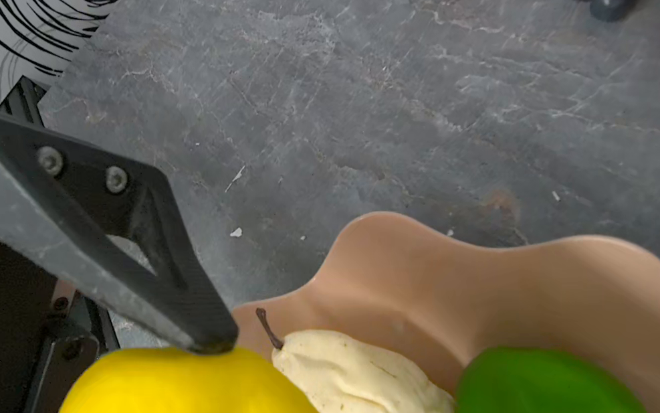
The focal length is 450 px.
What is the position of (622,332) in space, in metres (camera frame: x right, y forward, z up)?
(0.107, 0.198, -0.046)

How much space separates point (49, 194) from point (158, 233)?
0.033 m

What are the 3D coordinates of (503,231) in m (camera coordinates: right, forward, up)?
(0.090, 0.274, -0.014)

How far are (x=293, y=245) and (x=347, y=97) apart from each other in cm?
11.1

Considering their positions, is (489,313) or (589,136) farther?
(589,136)

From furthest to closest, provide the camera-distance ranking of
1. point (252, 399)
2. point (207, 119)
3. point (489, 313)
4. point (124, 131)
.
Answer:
point (124, 131), point (207, 119), point (489, 313), point (252, 399)

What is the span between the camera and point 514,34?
31.6cm

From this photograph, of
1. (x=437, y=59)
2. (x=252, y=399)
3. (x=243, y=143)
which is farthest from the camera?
(x=243, y=143)

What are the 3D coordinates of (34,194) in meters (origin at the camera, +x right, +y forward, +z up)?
(-0.063, 0.084, 0.003)

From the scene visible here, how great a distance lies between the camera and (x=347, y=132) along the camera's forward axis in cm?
33.5

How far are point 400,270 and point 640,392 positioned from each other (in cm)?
9.7

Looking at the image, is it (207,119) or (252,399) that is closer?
(252,399)

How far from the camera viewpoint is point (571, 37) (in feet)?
0.990

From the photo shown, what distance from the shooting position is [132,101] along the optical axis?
1.460 feet

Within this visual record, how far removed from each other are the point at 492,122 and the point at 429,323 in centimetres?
12.5

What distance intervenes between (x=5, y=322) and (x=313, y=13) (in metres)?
0.335

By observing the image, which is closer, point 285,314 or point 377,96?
point 285,314

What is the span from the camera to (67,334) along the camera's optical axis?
136mm

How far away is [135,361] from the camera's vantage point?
0.080 m

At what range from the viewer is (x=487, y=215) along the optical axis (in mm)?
280

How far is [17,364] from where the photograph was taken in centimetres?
12.6

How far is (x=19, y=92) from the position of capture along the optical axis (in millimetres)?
545

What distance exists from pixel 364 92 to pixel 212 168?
5.26 inches
